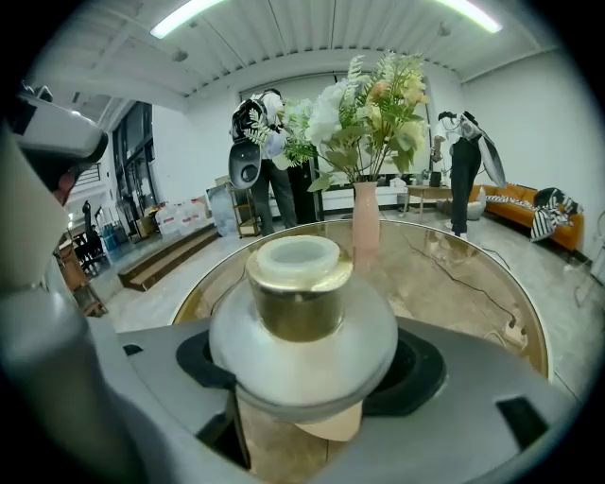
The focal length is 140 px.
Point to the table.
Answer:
[455,284]

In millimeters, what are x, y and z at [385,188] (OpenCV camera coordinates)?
(1392, -938, 2216)

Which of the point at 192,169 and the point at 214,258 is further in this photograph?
the point at 192,169

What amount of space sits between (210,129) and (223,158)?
2.126 ft

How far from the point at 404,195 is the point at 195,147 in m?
3.923

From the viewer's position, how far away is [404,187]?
2.104m

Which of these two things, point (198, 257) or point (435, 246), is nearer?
point (435, 246)

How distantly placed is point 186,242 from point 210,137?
1.930 meters

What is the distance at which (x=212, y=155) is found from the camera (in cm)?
212.1

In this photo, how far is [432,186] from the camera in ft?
4.676

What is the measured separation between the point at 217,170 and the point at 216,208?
0.886 metres

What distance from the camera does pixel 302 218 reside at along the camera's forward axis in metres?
2.161

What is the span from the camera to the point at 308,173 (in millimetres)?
1885

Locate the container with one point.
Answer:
(301,316)

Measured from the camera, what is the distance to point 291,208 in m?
1.528

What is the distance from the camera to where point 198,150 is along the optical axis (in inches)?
81.95

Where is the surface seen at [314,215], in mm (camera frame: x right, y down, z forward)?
(137, -409, 2110)

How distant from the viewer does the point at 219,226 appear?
6.812ft

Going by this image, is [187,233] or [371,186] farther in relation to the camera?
[187,233]
